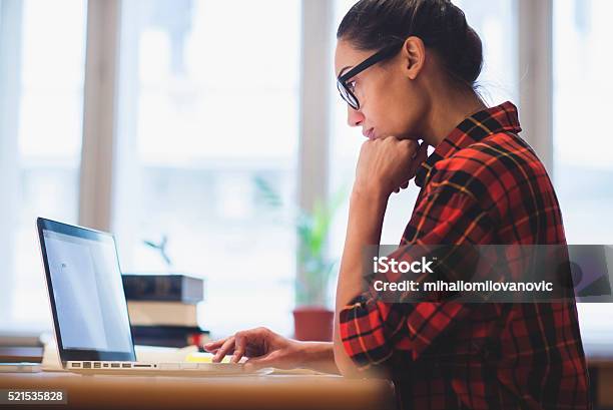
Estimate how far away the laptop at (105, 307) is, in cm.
243.0
